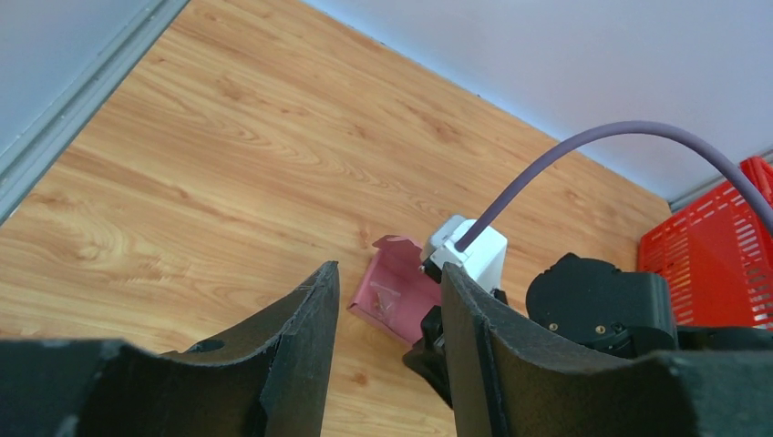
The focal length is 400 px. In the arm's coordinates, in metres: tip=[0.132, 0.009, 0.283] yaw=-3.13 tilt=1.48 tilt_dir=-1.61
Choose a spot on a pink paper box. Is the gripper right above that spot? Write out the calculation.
Pink paper box: pixel (396, 298)
Where the gripper would land: (254, 391)
Offset right in the image ≈ 0.145 m
Offset up in the image ≈ 0.118 m
Image right, in the arm's axes = (cos(yaw), sin(yaw)) = (cos(-3.13), sin(-3.13)) = (-1.000, -0.012)
Image up, in the arm's axes = (-sin(yaw), cos(yaw)) = (0.012, -1.000)
Move = offset right × image right + offset up × image up = 0.145 × (-1.000, -0.012) + 0.118 × (0.012, -1.000) = (-0.144, -0.120) m
Goal = tip + move = (0.132, 0.009) + (-0.144, -0.120) = (-0.012, -0.111) m
Length of the move = √((-0.144)² + (-0.120)²) = 0.187 m
Lined up (within 0.02 m)? 0.187 ≥ 0.02, so no
